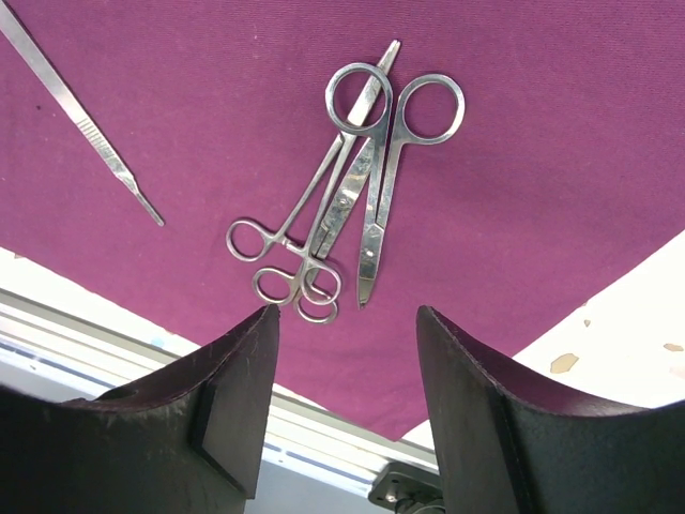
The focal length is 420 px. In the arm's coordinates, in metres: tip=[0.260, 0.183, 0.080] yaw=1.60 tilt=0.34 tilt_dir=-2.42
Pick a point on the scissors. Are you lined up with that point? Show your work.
Scissors: at (381, 182)
Where the gripper would land: (379, 220)
Gap right in the image ≈ 0.000 m
Gap up in the image ≈ 0.019 m
Image right, in the arm's axes = (cos(yaw), sin(yaw)) = (cos(1.60), sin(1.60)) = (-0.029, 1.000)
Image up, in the arm's axes = (-sin(yaw), cos(yaw)) = (-1.000, -0.029)
Move = gap right * image right + gap up * image up = 0.000 * (-0.029, 1.000) + 0.019 * (-1.000, -0.029) = (-0.019, -0.001) m
Target = tip + move = (0.260, 0.183) + (-0.019, -0.001) = (0.241, 0.182) m
Length of the move = sqrt((-0.019)^2 + (-0.001)^2) = 0.019 m
Lined up (within 0.02 m)? 0.019 < 0.02, so yes
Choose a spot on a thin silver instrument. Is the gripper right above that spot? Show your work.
Thin silver instrument: at (32, 56)
Where the gripper would land: (379, 220)
Gap right in the image ≈ -0.166 m
Gap up in the image ≈ 0.067 m
Image right, in the arm's axes = (cos(yaw), sin(yaw)) = (cos(1.60), sin(1.60)) = (-0.029, 1.000)
Image up, in the arm's axes = (-sin(yaw), cos(yaw)) = (-1.000, -0.029)
Move = gap right * image right + gap up * image up = -0.166 * (-0.029, 1.000) + 0.067 * (-1.000, -0.029) = (-0.062, -0.168) m
Target = tip + move = (0.260, 0.183) + (-0.062, -0.168) = (0.198, 0.015) m
Length of the move = sqrt((-0.062)^2 + (-0.168)^2) = 0.179 m
Lined up (within 0.02 m)? 0.179 >= 0.02, so no
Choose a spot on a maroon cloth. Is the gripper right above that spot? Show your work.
Maroon cloth: at (554, 187)
Where the gripper would land: (379, 220)
Gap right in the image ≈ 0.074 m
Gap up in the image ≈ 0.025 m
Image right, in the arm's axes = (cos(yaw), sin(yaw)) = (cos(1.60), sin(1.60)) = (-0.029, 1.000)
Image up, in the arm's axes = (-sin(yaw), cos(yaw)) = (-1.000, -0.029)
Move = gap right * image right + gap up * image up = 0.074 * (-0.029, 1.000) + 0.025 * (-1.000, -0.029) = (-0.027, 0.073) m
Target = tip + move = (0.260, 0.183) + (-0.027, 0.073) = (0.233, 0.256) m
Length of the move = sqrt((-0.027)^2 + 0.073^2) = 0.078 m
Lined up (within 0.02 m)? 0.078 >= 0.02, so no
